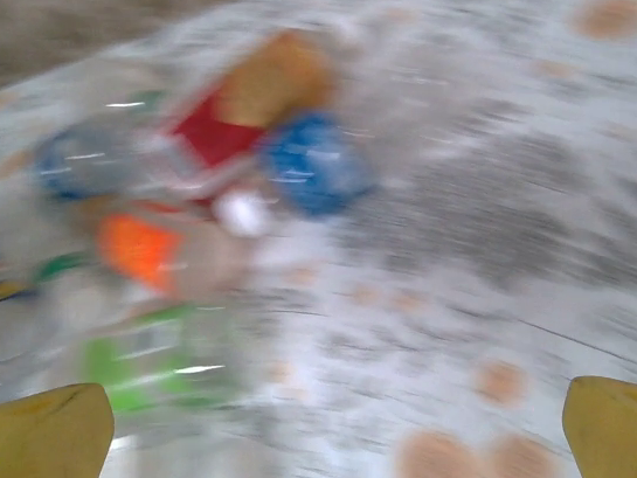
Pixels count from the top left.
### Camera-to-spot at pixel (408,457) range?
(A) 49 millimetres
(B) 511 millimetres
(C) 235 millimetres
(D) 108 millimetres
(C) 235 millimetres

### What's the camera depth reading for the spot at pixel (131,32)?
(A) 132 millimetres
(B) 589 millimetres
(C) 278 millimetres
(B) 589 millimetres

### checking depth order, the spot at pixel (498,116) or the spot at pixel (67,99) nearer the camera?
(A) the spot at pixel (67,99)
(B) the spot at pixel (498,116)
(B) the spot at pixel (498,116)

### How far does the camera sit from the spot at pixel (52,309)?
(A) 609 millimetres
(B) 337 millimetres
(B) 337 millimetres

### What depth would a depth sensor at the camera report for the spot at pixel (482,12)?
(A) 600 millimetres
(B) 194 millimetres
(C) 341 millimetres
(C) 341 millimetres

